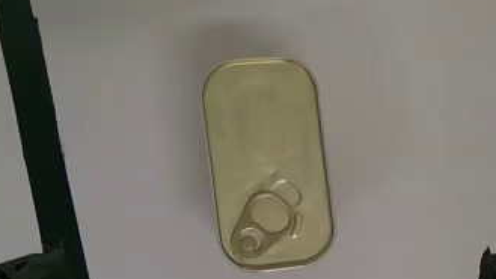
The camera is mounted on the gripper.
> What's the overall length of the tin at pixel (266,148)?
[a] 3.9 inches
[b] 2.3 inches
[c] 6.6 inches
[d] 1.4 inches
a
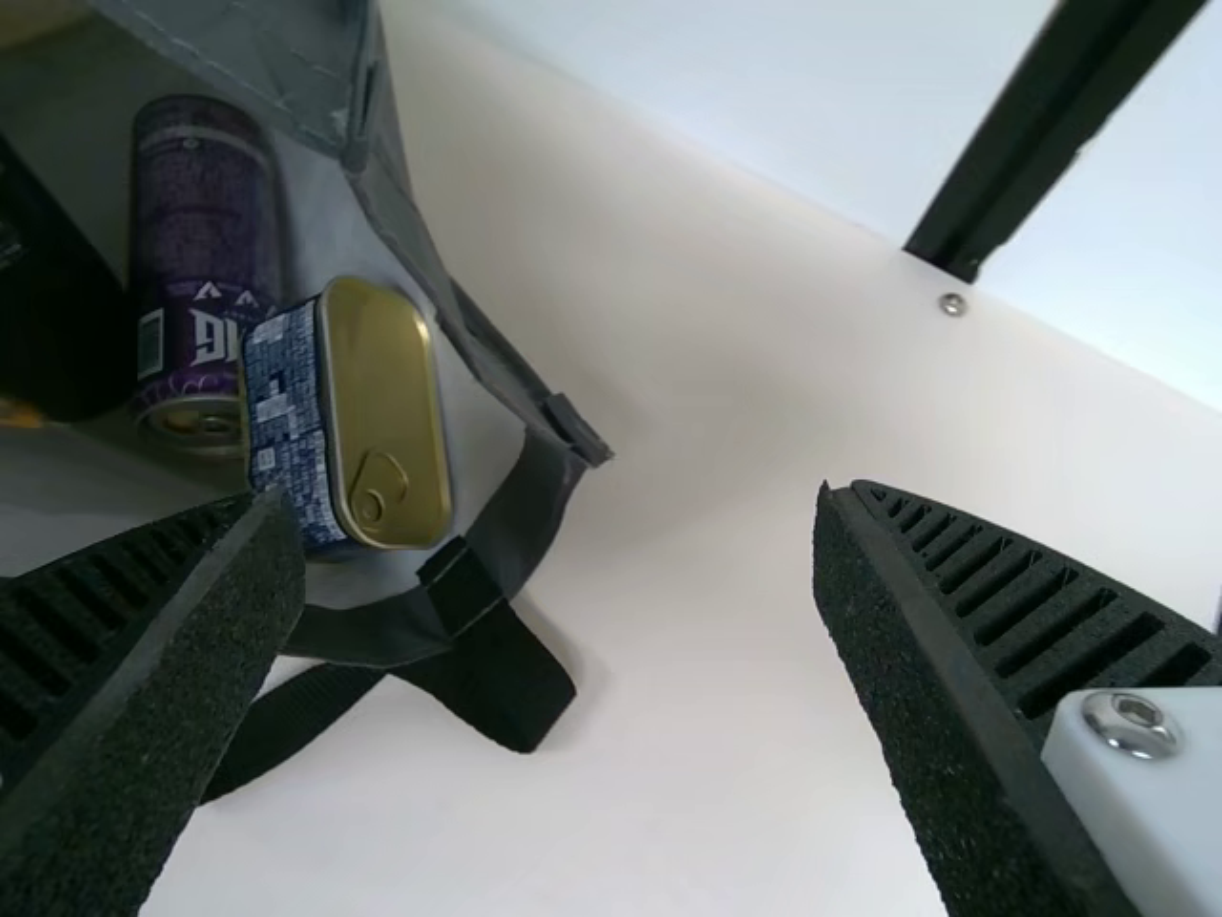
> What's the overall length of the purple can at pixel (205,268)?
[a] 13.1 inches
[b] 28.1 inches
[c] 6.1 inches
c
